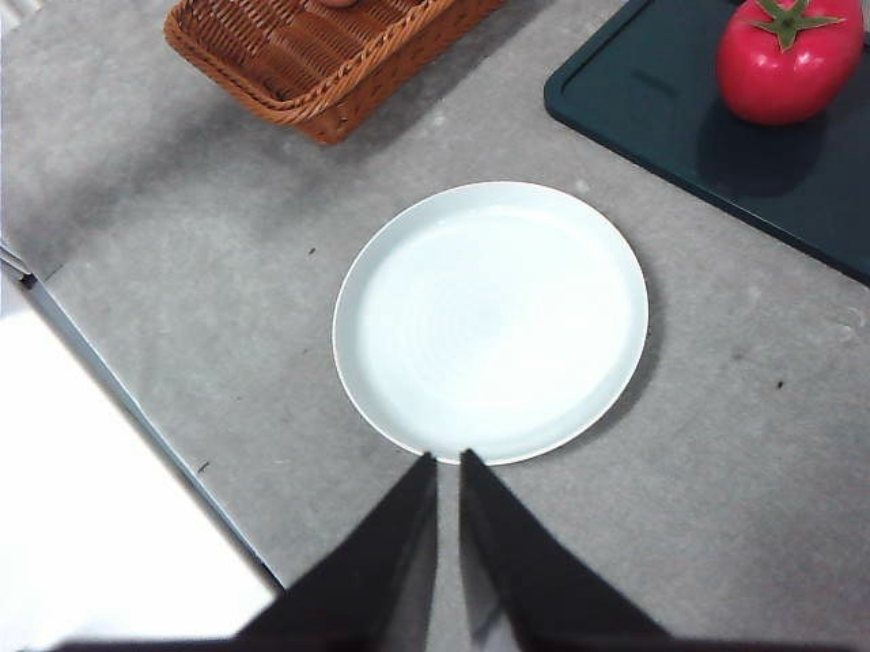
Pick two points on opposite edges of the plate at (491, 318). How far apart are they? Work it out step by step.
Physical size ≈ 18.3 cm
Edge pixels: (333, 323), (646, 323)
Size in the image = 646 - 333 = 313 px
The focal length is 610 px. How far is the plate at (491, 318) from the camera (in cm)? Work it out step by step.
Depth = focal length * physical size / size in the image = 610 * 18.3 / 313 = 35.7 cm
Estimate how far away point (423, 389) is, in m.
0.36
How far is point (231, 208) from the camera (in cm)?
46.1
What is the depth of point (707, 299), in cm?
34.9
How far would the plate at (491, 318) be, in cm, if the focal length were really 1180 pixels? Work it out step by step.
Depth = focal length * physical size / size in the image = 1180 * 18.3 / 313 = 69.0 cm
